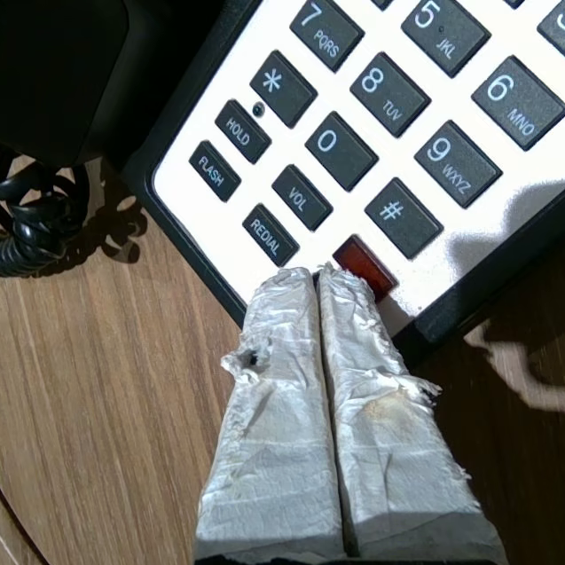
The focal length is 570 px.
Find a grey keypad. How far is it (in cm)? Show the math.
Location: (387, 91)
Edges: (364, 70), (413, 118)
Size in the image = √((413 - 364)² + (118 - 70)²) = 69 px
Physical size ≈ 1.4 cm
Distance from the camera = focal length · physical size / size in the image = 570 · 1.4 / 69 = 11.6 cm
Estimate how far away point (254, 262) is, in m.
0.140
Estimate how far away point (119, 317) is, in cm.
20.1
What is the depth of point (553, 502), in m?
0.149
